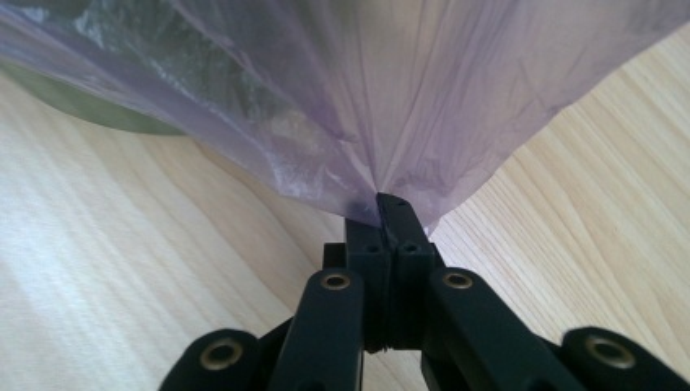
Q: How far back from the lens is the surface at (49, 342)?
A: 107 mm
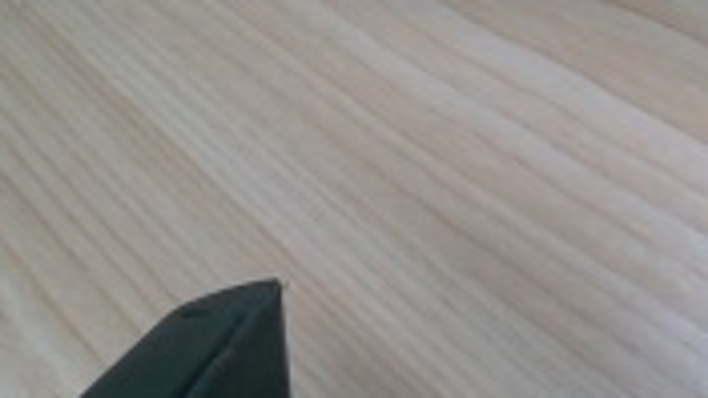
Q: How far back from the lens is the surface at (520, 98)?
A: 148 mm
